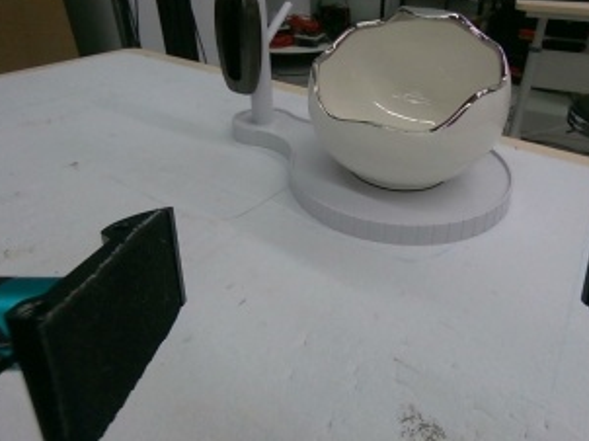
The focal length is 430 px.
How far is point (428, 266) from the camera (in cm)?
24.8
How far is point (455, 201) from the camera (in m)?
0.281
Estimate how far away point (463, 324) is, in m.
0.211
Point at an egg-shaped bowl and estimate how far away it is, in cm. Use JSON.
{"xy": [410, 75], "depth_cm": 32.8}
